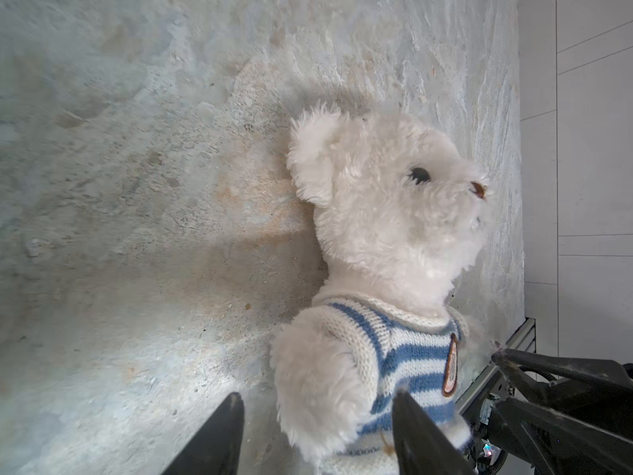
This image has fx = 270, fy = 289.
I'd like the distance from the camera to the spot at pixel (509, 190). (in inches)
19.7 in.

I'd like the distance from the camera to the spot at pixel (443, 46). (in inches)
13.4 in.

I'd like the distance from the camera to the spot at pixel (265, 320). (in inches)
7.1 in.

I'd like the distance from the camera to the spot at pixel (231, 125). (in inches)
6.6 in.

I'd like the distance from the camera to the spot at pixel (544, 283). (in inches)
23.1 in.

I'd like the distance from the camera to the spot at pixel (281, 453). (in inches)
7.3 in.

